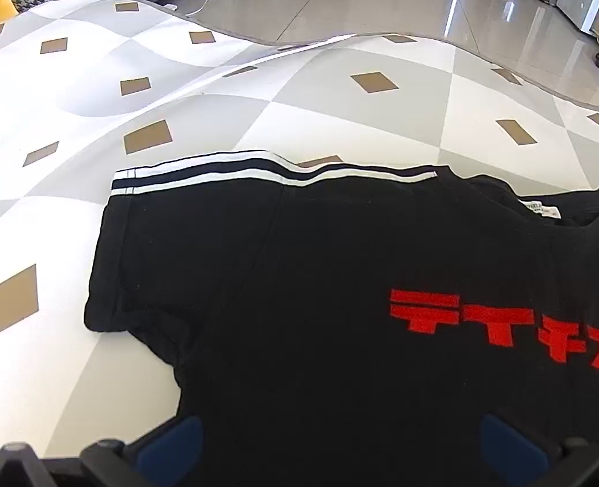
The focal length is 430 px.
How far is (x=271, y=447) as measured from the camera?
0.19 m

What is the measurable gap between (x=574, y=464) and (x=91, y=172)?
377 mm

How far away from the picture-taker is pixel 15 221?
0.30 metres

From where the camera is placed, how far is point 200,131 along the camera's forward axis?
38.1cm

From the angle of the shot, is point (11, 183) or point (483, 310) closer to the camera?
point (483, 310)

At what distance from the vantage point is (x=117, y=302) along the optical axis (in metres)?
0.24

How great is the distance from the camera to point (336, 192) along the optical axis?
307 mm

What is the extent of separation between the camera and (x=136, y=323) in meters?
0.23

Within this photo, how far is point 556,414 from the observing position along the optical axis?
194 millimetres

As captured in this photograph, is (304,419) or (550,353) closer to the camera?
(304,419)

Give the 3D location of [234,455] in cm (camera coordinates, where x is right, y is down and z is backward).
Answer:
(-3.2, 9.8, -18.2)

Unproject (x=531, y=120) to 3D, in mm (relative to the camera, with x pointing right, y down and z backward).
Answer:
(290, -170, -480)

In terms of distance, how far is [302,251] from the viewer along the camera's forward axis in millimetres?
265

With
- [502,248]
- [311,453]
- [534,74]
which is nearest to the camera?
[311,453]

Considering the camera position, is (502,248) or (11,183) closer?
(502,248)

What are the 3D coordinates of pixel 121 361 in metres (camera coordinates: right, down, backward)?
(-0.103, 0.063, -0.224)

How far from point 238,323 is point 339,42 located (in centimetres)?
50.4

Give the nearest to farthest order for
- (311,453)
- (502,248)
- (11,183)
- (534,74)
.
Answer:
(311,453) < (502,248) < (11,183) < (534,74)

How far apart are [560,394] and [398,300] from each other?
4.44 inches

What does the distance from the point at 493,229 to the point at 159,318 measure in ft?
0.74

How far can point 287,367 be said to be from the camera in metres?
0.21

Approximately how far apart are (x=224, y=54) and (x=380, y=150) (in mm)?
412

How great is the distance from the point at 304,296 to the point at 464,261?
0.352 feet
